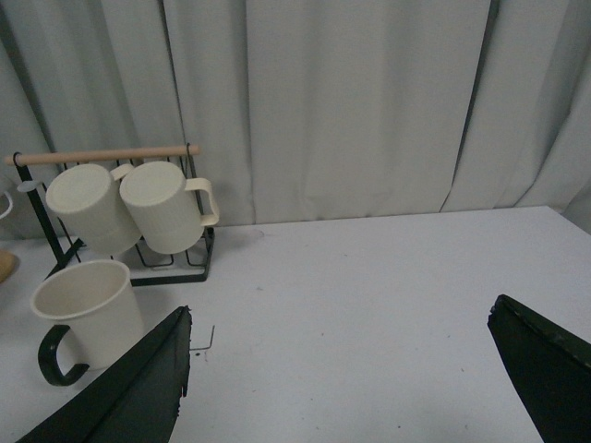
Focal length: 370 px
Question: How far forward, along the gripper's axis, is the small white cup at [83, 197] from the tips of the jaws, in centimetres?
Answer: 30.4

Question: My fingers vs the small white cup at [83, 197]: how far apart, left to right, in centimetres?
Answer: 25.4 to the left

